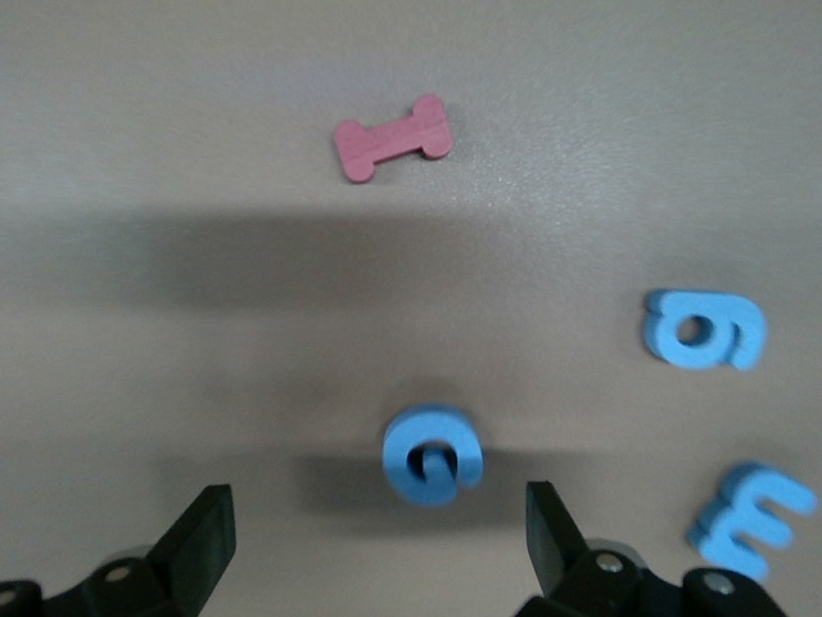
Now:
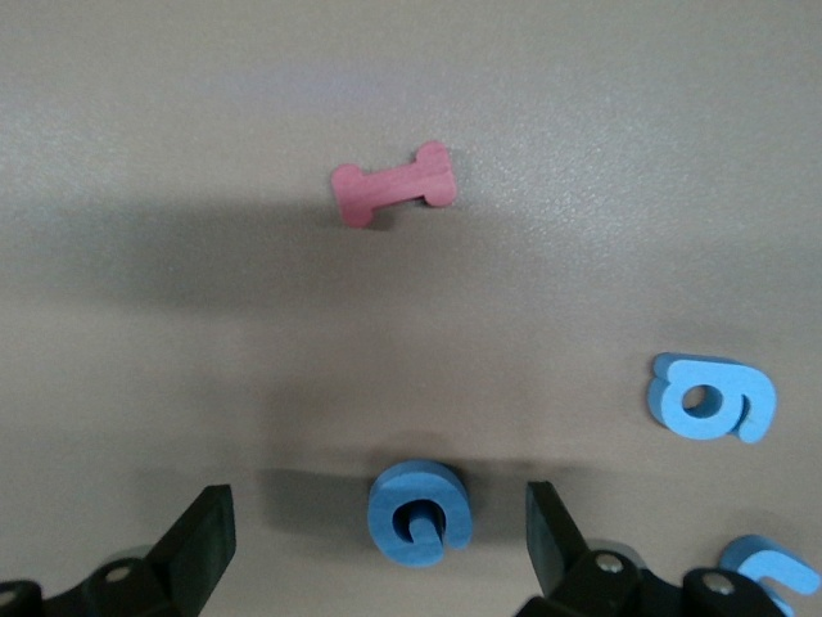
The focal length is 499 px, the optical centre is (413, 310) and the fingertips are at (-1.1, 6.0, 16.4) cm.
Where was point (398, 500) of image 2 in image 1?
[411, 441]
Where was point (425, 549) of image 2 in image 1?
[439, 487]
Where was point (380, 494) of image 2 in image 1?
[394, 437]
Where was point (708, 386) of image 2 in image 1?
[700, 316]
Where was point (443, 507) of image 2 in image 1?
[454, 444]
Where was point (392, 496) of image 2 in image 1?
[405, 438]
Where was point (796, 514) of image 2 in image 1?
[790, 437]
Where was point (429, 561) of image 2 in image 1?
[444, 497]
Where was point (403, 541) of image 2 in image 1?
[418, 482]
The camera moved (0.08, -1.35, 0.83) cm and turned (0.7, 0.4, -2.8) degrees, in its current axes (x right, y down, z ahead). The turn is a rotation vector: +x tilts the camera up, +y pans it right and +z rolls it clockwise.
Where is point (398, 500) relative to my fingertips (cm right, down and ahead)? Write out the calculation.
Match in image 1: (411, 441)
Lens distortion: small
Without the rotation = (411, 441) rotated by (-0.7, -0.4, 2.8) degrees = (401, 447)
Disparity in y = 447 - 500 = -53 px
Pixels from centre = 447 - 310 = 137 px
Depth = (focal length * move down - pixels from centre * move ahead) / disparity = (499 * (-1.35) - 137 * 0.83) / (-53) = (-673.65 - 113.71) / (-53) = -787.36 / (-53) = 14.9 cm
Right of the camera = (x - centre x) * depth / focal length = (398 - 413) * 14.9 / 499 = -0.4 cm
Down from the camera = (y - centre y) * depth / focal length = (500 - 310) * 14.9 / 499 = 5.7 cm
Offset = (right, down, depth) - fingertips = (-0.4, 5.7, 14.9) - (-1.1, 6.0, 16.4) = (0.7, -0.3, -1.5) cm
Is that point where the fingertips would close? yes
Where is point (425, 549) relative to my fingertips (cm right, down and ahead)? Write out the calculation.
Match in image 1: (439, 487)
Lens distortion: small
Without the rotation = (439, 487) rotated by (-0.7, -0.4, 2.8) degrees = (427, 495)
Disparity in y = 495 - 549 = -54 px
Pixels from centre = 495 - 310 = 185 px
Depth = (focal length * move down - pixels from centre * move ahead) / disparity = (499 * (-1.35) - 185 * 0.83) / (-54) = (-673.65 - 153.55) / (-54) = -827.2 / (-54) = 15.3 cm
Right of the camera = (x - centre x) * depth / focal length = (425 - 413) * 15.3 / 499 = 0.4 cm
Down from the camera = (y - centre y) * depth / focal length = (549 - 310) * 15.3 / 499 = 7.3 cm
Offset = (right, down, depth) - fingertips = (0.4, 7.3, 15.3) - (-1.1, 6.0, 16.4) = (1.5, 1.3, -1.1) cm
Is that point where the fingertips would close? maybe
